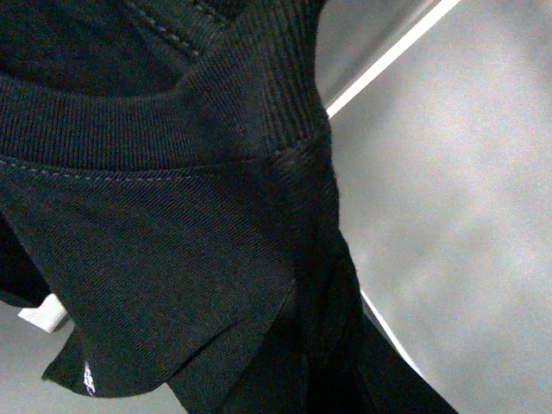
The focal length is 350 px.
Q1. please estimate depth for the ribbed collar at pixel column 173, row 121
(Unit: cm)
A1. 8.9 cm.

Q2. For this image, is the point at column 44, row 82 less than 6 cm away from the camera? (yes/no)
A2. No.

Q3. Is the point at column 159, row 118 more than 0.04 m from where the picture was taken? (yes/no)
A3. Yes.

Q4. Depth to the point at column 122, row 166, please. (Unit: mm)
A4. 90 mm.

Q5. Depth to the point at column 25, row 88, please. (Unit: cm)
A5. 8.8 cm.

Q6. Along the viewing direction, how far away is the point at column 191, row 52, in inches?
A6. 3.3 in.

